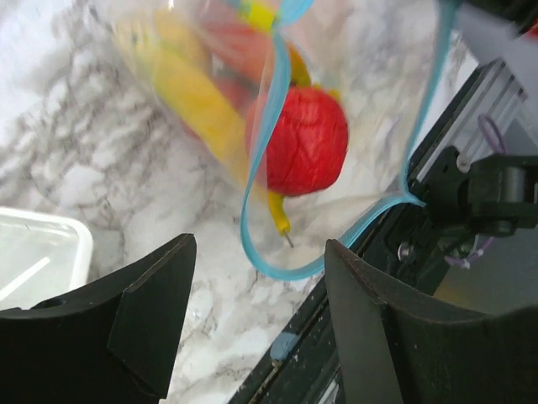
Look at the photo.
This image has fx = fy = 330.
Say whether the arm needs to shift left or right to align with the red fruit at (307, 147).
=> To reach the red fruit at (307, 147), the hand has to go right.
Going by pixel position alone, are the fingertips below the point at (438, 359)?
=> No.
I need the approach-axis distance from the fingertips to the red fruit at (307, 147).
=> The red fruit at (307, 147) lies ahead of the gripper tips, along the gripper axis, by 57 millimeters.
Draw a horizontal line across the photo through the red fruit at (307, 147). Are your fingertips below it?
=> Yes.
